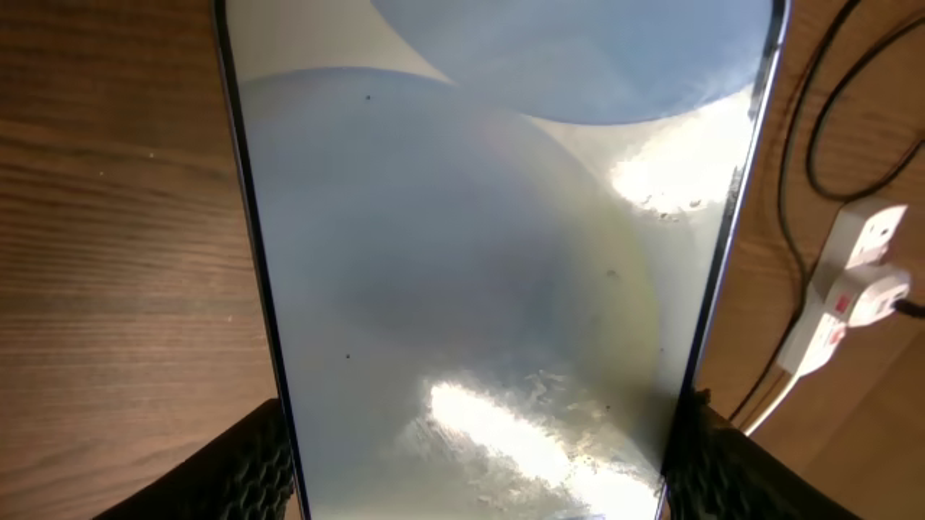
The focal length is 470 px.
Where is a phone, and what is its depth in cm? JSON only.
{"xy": [496, 149], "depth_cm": 6.9}
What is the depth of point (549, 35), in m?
0.06
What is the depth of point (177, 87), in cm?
18.2
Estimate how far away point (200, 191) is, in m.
0.20
